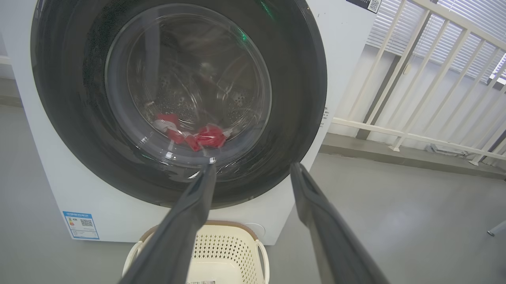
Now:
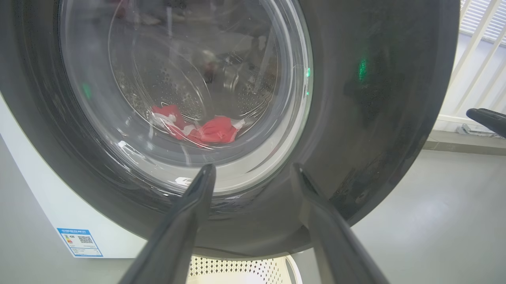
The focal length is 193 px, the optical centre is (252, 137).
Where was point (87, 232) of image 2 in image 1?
[90, 216]
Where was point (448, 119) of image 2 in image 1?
[417, 138]
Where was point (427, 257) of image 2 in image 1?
[380, 257]
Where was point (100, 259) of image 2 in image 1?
[95, 242]
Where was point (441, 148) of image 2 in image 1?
[408, 163]
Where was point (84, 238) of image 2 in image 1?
[86, 221]
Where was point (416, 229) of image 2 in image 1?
[374, 232]
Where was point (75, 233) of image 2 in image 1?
[78, 217]
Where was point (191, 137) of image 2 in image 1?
[188, 141]
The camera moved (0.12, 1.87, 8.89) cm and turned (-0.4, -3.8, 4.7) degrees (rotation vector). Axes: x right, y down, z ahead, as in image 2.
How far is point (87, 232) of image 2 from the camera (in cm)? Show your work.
In image 1: (90, 216)
Lens distortion: too large to triangulate
Depth ≈ 40.1 cm
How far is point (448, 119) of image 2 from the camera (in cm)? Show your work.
In image 1: (417, 138)
Lens distortion: too large to triangulate
Depth ≈ 141.8 cm
